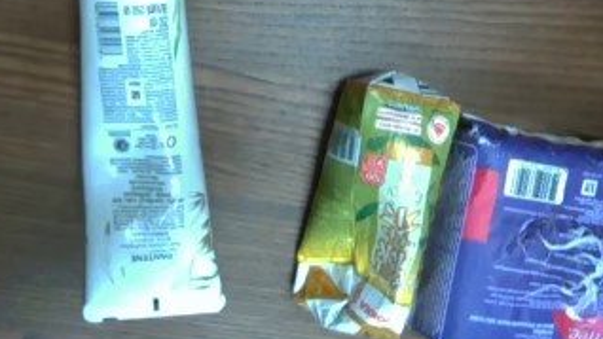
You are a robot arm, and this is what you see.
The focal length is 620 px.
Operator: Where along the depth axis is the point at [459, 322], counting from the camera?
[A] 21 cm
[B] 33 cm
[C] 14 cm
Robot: [B]
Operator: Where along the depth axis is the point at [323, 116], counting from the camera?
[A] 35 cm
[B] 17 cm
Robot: [A]
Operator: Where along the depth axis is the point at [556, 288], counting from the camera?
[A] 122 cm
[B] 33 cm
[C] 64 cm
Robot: [B]
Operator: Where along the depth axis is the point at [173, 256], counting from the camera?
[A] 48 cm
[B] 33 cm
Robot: [B]
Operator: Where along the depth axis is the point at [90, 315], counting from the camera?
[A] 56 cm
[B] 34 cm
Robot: [B]
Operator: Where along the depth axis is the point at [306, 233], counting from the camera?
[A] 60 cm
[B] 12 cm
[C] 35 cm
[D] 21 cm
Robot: [C]
